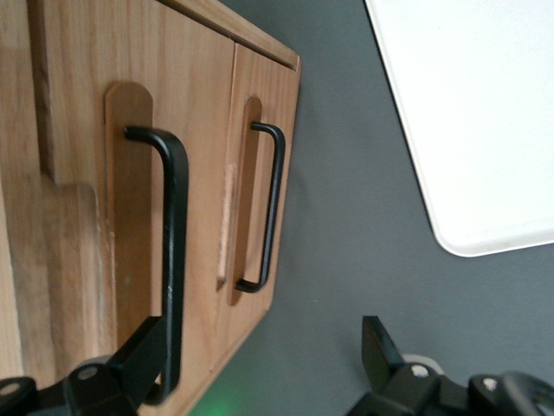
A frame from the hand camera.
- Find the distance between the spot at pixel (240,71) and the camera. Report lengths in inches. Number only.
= 11
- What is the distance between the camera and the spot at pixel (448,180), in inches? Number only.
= 15
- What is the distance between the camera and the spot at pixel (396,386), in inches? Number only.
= 3
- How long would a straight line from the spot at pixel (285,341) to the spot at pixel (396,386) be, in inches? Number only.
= 18
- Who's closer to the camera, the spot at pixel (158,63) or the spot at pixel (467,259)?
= spot at pixel (158,63)
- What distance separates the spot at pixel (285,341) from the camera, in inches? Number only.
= 20
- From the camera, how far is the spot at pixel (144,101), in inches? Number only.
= 7
